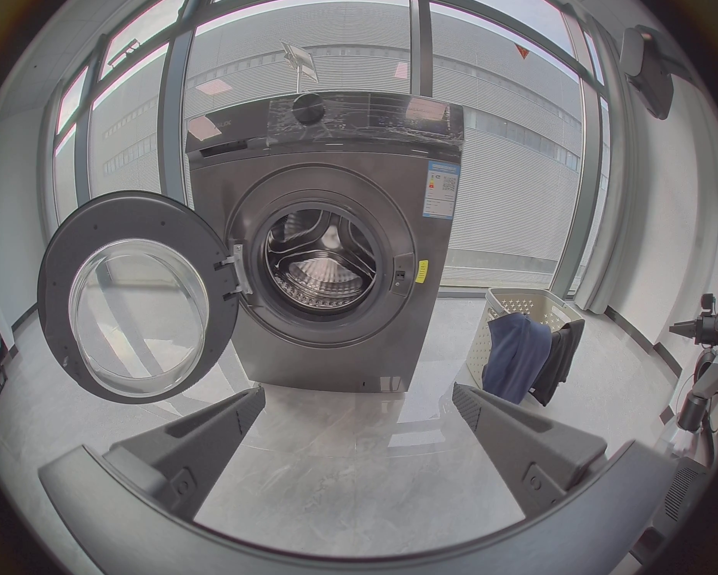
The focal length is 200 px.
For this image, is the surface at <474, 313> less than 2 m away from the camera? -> yes
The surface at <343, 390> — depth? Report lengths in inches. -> 25.7
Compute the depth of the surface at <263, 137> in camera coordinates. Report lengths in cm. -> 30.3
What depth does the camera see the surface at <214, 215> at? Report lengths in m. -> 0.381
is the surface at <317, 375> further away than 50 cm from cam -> yes
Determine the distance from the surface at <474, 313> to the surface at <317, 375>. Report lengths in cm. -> 102.7
